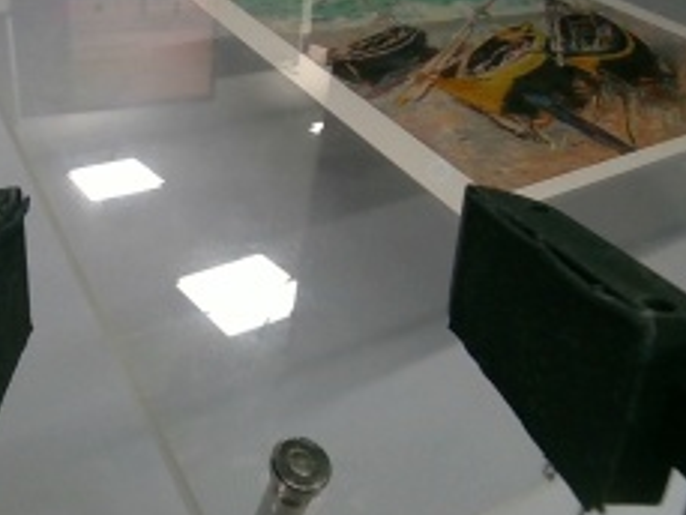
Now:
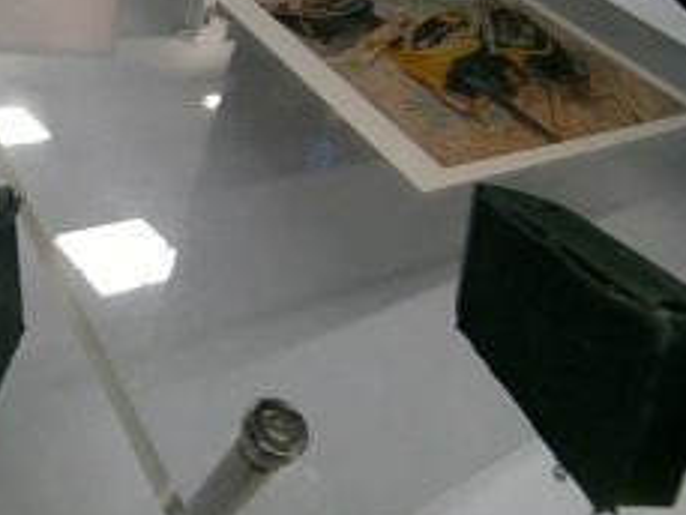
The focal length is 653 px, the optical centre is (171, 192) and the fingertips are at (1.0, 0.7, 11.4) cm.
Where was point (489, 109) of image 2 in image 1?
[551, 126]
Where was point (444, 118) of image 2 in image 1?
[499, 143]
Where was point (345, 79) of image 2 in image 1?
[392, 117]
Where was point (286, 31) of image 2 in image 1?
[332, 78]
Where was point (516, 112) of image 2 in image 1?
[583, 125]
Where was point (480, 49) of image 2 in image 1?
[545, 63]
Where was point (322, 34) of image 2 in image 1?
[369, 75]
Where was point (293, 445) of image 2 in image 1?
[315, 479]
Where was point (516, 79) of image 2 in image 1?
[586, 89]
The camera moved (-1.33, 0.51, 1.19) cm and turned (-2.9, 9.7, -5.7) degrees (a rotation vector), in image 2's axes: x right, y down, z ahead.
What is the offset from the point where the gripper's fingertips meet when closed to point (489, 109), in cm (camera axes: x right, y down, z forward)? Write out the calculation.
Same point in image 1: (551, 126)
Lens distortion: small
Corrected for the turn = (551, 126) rotated by (2.9, -9.7, 5.7) degrees = (422, 129)
Disparity in x = 422 − 489 = -67 px
Pixels from centre = 422 − 171 = 251 px
Depth = (focal length × move right − pixels from centre × move ahead) / disparity = (653 × (-1.33) − 251 × 1.19) / (-67) = (-868.49 − 298.69) / (-67) = -1167.18 / (-67) = 17.4 cm
Right of the camera = (x − centre x) × depth / focal length = (489 − 171) × 17.4 / 653 = 8.5 cm
Down from the camera = (y − centre y) × depth / focal length = (109 − 192) × 17.4 / 653 = -2.2 cm
From the fingertips = (right, down, depth) − fingertips = (8.5, -2.2, 17.4) − (1.0, 0.7, 11.4) = (7.5, -2.9, 6.0) cm
If I closed now, would that point be between the fingertips? no
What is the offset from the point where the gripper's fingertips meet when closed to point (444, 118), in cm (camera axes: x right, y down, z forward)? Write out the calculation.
Same point in image 1: (499, 143)
Lens distortion: small
Corrected for the turn = (499, 143) rotated by (2.9, -9.7, 5.7) degrees = (376, 140)
Disparity in x = 376 − 444 = -68 px
Pixels from centre = 376 − 171 = 205 px
Depth = (focal length × move right − pixels from centre × move ahead) / disparity = (653 × (-1.33) − 205 × 1.19) / (-68) = (-868.49 − 243.95) / (-68) = -1112.44 / (-68) = 16.4 cm
Right of the camera = (x − centre x) × depth / focal length = (444 − 171) × 16.4 / 653 = 6.9 cm
Down from the camera = (y − centre y) × depth / focal length = (118 − 192) × 16.4 / 653 = -1.9 cm
From the fingertips = (right, down, depth) − fingertips = (6.9, -1.9, 16.4) − (1.0, 0.7, 11.4) = (5.9, -2.6, 5.0) cm
If I closed now, would that point be between the fingertips? no
